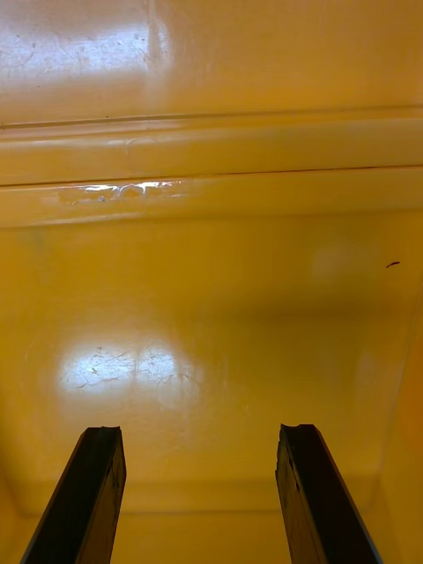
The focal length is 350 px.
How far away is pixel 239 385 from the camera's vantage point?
235mm

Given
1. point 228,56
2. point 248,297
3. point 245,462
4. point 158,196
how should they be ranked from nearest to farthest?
point 228,56
point 158,196
point 248,297
point 245,462

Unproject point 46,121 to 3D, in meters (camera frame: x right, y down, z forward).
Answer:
(-0.078, -0.076, 0.171)

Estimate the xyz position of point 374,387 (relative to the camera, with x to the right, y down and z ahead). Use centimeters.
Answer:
(11.7, 7.8, 23.4)

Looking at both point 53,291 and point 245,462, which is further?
point 245,462

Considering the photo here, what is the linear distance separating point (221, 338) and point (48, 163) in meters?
0.141

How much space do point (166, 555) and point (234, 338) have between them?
0.644 feet

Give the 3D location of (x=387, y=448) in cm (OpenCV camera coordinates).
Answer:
(13.7, 13.0, 25.5)

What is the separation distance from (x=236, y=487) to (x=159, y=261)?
0.202m

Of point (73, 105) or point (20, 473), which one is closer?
point (73, 105)

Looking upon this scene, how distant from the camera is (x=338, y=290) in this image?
20.5 centimetres

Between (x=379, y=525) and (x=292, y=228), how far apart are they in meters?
0.252

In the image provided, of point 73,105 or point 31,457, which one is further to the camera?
point 31,457

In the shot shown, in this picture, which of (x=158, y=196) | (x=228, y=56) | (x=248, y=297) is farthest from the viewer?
(x=248, y=297)

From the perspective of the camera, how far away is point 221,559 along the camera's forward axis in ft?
0.884

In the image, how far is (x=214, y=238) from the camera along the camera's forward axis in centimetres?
19.4

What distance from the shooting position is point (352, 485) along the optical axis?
0.897ft

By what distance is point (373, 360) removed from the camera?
0.225m

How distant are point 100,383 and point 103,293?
7.0cm

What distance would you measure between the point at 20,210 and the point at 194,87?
11.2 centimetres

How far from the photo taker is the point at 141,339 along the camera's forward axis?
22.2 centimetres

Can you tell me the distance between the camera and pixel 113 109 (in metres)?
0.168

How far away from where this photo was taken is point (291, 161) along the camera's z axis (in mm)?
175
